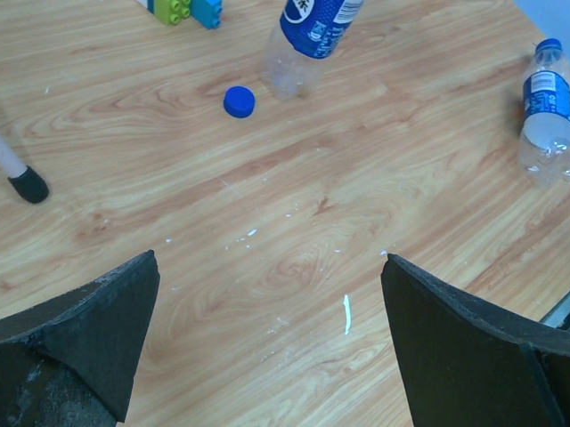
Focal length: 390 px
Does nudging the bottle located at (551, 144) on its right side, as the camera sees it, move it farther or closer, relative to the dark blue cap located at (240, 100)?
closer
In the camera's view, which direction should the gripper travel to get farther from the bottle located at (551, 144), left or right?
left
